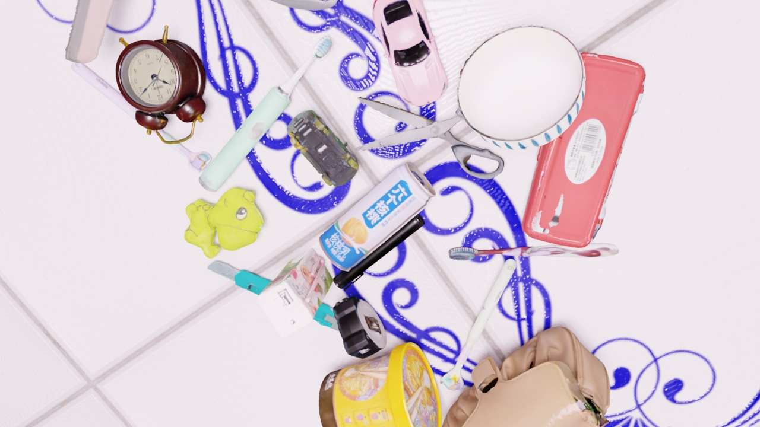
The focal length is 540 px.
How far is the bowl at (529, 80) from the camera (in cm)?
52.5
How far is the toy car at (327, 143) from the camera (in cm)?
60.2
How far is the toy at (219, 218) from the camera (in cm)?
64.7
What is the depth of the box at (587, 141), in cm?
57.1
